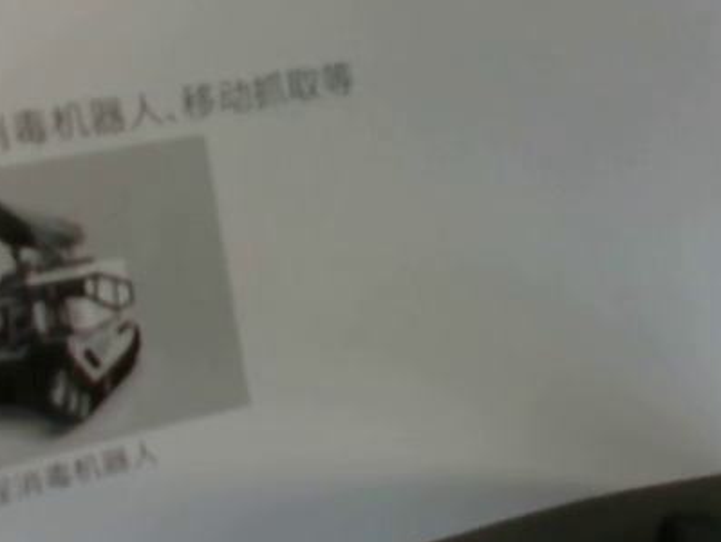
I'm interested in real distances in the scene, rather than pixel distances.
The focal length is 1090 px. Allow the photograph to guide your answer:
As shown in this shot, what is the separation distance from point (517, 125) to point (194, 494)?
46 mm

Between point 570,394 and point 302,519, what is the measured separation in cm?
3.0

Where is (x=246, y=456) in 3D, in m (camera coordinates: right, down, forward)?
(-0.010, 0.017, 0.099)

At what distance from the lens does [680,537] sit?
106mm

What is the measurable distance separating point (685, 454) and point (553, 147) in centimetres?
3.5

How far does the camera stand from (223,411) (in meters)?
0.10

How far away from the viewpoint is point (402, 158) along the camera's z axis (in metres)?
0.10

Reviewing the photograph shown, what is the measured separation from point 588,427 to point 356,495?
25mm

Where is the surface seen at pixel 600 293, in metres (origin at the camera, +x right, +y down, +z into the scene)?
(0.024, 0.002, 0.111)

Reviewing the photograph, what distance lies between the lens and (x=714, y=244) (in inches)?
4.52

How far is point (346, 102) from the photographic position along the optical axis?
0.10 meters

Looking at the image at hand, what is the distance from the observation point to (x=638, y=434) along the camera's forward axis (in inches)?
4.45

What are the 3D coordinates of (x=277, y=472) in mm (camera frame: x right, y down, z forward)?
(-8, 19, 100)

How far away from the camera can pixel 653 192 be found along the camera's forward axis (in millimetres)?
112

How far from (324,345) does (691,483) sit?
4.3cm

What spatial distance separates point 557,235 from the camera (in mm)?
109

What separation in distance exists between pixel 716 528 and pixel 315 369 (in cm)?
4.1

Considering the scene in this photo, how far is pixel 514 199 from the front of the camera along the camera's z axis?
107mm
